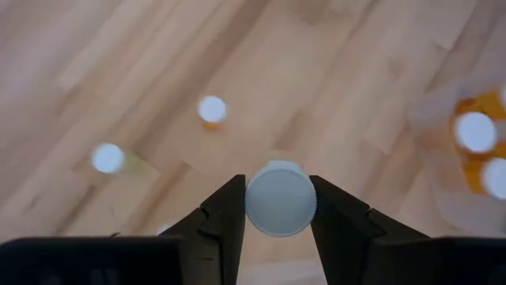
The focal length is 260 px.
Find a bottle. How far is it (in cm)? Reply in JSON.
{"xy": [281, 199], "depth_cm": 8.8}
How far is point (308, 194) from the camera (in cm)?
8.8
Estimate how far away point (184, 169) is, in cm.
29.1
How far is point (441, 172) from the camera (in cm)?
32.7
